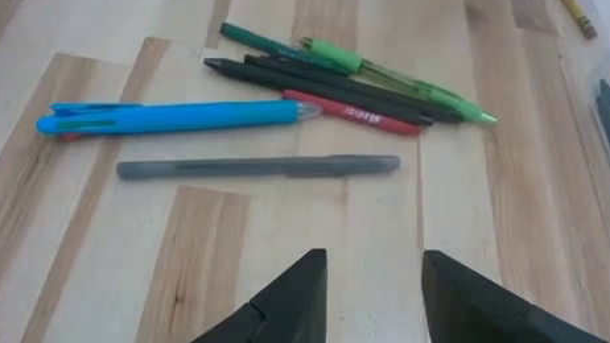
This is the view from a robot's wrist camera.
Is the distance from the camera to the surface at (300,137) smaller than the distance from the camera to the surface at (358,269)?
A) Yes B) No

B)

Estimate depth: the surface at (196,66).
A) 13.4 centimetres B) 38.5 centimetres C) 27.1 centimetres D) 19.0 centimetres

C)

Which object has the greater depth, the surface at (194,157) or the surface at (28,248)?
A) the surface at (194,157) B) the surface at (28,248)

A)

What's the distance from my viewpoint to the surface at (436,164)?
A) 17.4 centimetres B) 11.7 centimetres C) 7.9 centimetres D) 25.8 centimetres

D)

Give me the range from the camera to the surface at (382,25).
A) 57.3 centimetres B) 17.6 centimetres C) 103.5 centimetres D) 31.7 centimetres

D)

